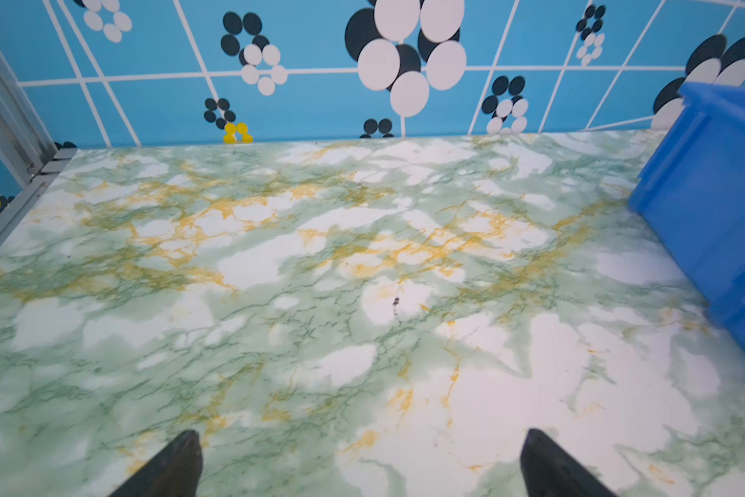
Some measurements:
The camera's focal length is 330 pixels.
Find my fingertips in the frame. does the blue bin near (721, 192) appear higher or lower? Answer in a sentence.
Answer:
In the frame, the blue bin near (721, 192) appears higher than the fingertips.
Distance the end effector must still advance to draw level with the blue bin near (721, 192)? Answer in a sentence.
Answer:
The forward offset of the blue bin near (721, 192) from the gripper's fingertips along the gripper's pointing direction is 207 millimeters.
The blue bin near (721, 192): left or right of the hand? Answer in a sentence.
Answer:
Measured against the claw, the blue bin near (721, 192) lies right.
